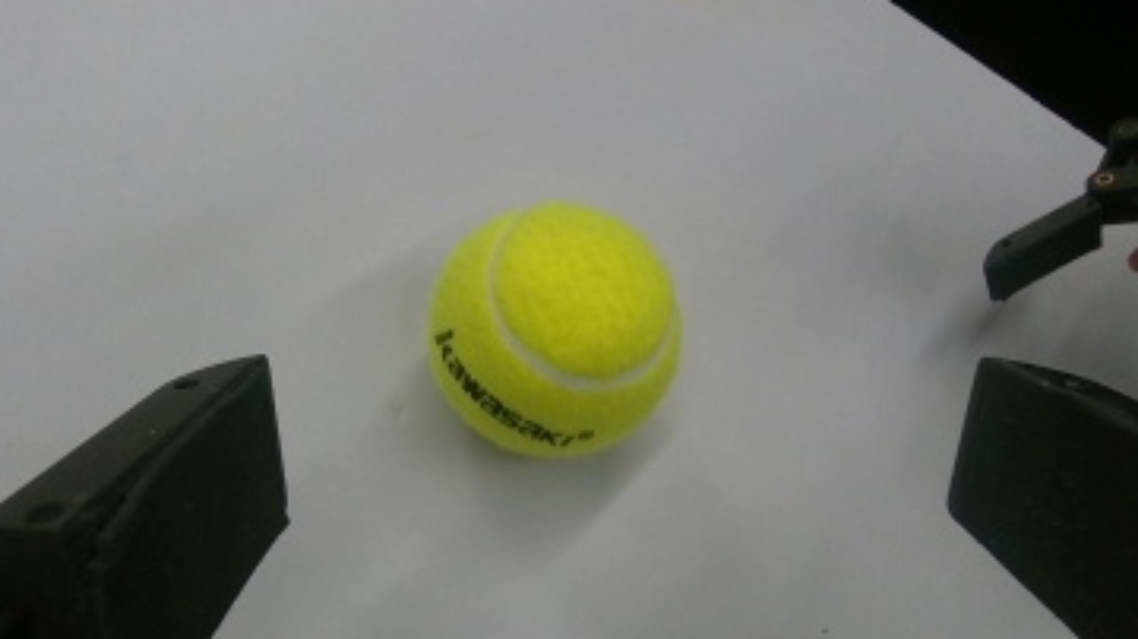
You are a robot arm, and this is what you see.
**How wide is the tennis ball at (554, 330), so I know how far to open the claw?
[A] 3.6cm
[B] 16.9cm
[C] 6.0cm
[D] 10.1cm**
[C] 6.0cm

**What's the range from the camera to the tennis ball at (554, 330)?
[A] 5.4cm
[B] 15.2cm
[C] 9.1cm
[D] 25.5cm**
[B] 15.2cm

